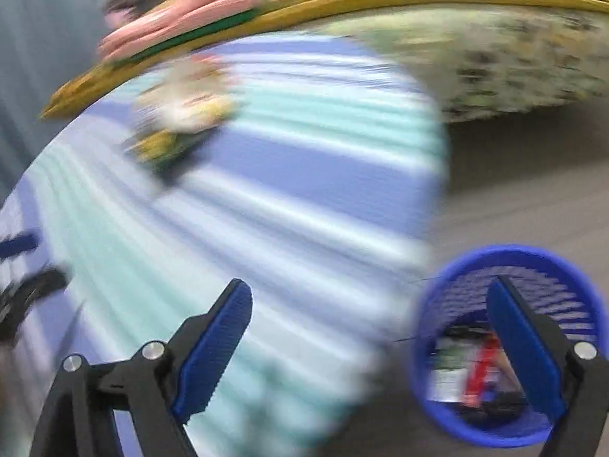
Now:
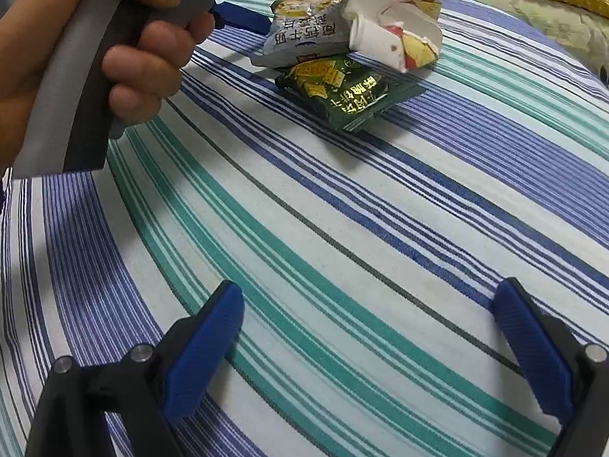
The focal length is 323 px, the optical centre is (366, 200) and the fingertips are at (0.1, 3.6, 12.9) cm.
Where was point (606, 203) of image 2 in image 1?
[330, 174]
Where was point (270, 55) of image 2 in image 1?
[131, 138]
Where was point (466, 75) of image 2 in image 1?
[260, 109]
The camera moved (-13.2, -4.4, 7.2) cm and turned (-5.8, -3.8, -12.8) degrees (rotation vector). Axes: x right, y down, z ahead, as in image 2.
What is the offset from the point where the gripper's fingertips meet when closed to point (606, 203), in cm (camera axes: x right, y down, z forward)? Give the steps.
In image 1: (330, 174)
Lens distortion: too large to triangulate
Depth ≈ 13.9 cm
Right of the camera ≈ 13.0 cm
Down from the camera ≈ 0.1 cm
Offset = (right, down, depth) − fingertips = (13.0, 0.1, 13.9) − (0.1, 3.6, 12.9) = (12.9, -3.5, 1.0) cm
Between the fingers? no
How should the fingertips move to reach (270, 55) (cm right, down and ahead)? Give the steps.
In image 1: (131, 138)
Lens distortion: too large to triangulate
Depth ≈ 19.7 cm
Right of the camera ≈ -6.5 cm
Down from the camera ≈ -9.9 cm
Offset = (right, down, depth) − fingertips = (-6.5, -9.9, 19.7) − (0.1, 3.6, 12.9) = (-6.6, -13.5, 6.8) cm
Between the fingers? no
